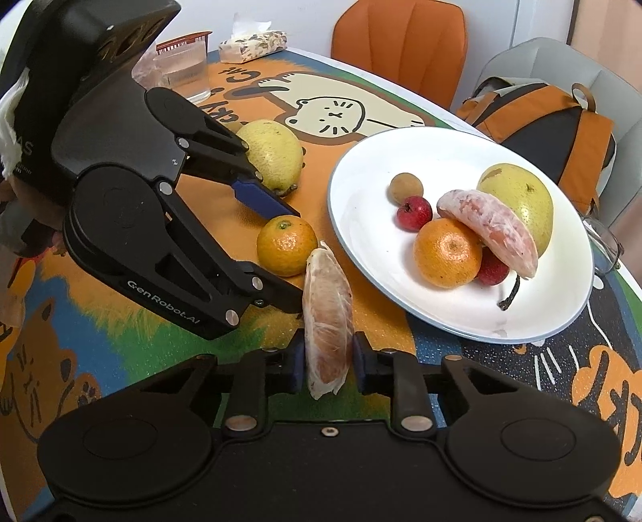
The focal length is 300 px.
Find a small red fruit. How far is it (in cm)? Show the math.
Pixel: (413, 214)
Endpoints: (399, 225), (427, 201)
Span in pixels = √((427 - 399)² + (225 - 201)²) = 37 px
Real span ≈ 2.7 cm
Depth = focal length × real span / span in pixels = 300 × 2.7 / 37 = 21.9 cm
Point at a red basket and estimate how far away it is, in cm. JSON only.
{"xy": [195, 37], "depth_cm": 54.3}
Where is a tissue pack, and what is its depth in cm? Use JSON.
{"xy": [239, 49], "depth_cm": 50.7}
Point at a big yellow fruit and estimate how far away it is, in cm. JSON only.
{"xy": [513, 185], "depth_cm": 16.5}
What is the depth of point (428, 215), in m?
0.199
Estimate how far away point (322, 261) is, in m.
0.147
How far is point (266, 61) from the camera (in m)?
0.533
